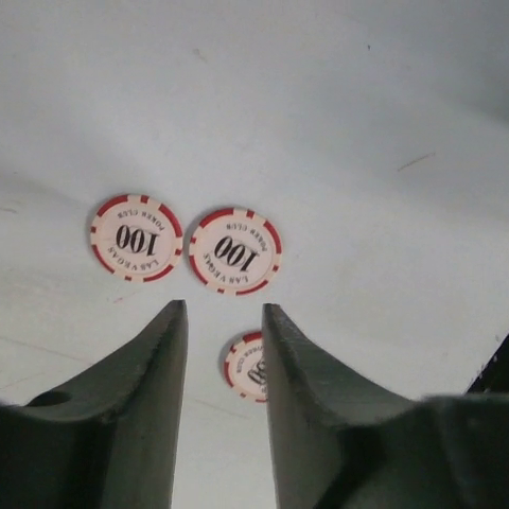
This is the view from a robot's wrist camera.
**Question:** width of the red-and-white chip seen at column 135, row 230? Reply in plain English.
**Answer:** Around 0.041m across.

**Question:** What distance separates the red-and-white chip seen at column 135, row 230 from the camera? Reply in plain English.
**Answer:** The camera is 0.196m from the red-and-white chip seen at column 135, row 230.

